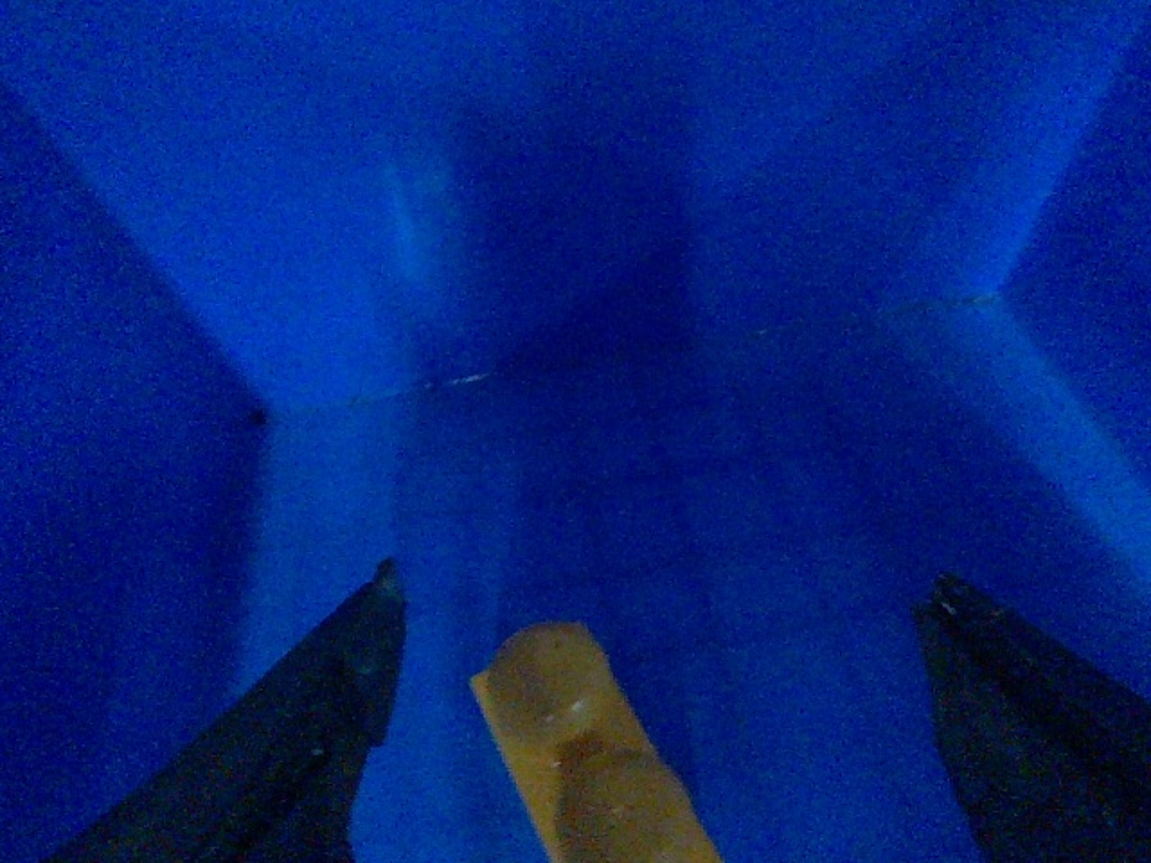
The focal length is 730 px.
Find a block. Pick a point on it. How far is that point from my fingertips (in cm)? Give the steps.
Where the fingertips would meet: at (655, 612), depth ≈ 10.0 cm
Block: at (585, 757), depth ≈ 15.1 cm
Ahead = object depth - fingertip depth = 15.1 - 10.0 = 5.1 cm
Right of the fingertips ≈ -1.0 cm
Down from the fingertips ≈ 4.2 cm
Straight-line distance = √(ahead² + right² + down²) = √(5.1² + (-1.0)² + 4.2²) = 6.7 cm
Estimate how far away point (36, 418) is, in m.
0.177
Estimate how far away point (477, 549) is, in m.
0.245
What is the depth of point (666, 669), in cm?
21.8
